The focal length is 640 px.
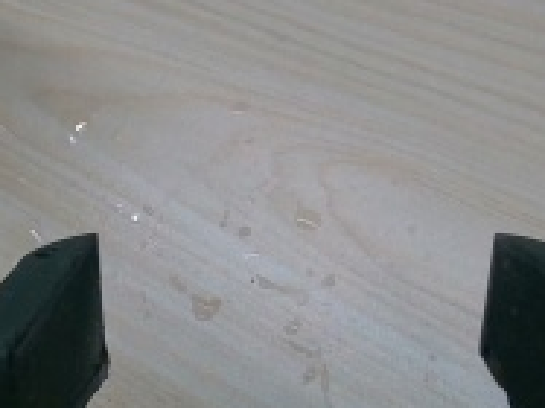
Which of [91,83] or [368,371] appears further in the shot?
[91,83]

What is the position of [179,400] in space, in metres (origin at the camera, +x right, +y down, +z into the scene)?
(-0.020, 0.042, 0.131)

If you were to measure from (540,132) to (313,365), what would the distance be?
96mm

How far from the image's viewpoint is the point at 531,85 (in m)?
0.192

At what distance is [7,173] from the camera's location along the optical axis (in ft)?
0.549

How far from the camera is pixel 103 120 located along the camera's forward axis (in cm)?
18.0

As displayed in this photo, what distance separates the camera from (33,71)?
19.2cm

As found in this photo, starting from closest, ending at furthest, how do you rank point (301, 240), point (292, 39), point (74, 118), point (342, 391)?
point (342, 391)
point (301, 240)
point (74, 118)
point (292, 39)

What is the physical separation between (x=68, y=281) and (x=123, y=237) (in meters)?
0.077

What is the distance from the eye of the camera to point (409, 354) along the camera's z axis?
0.139 meters

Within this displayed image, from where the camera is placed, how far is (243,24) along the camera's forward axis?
20.6 cm

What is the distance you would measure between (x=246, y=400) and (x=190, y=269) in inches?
1.38

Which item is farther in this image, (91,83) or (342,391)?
(91,83)

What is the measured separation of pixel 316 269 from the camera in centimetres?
15.2

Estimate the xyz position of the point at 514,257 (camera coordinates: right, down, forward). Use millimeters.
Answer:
(35, 8, 93)

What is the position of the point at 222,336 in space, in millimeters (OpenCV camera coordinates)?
(-11, 30, 141)

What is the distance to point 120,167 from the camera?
0.170 m

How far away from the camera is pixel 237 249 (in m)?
0.155

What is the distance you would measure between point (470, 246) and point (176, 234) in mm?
72

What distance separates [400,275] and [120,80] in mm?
101

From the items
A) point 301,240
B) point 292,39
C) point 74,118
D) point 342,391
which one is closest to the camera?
point 342,391

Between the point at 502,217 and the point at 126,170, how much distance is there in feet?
0.321

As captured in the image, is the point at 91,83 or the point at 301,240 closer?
the point at 301,240
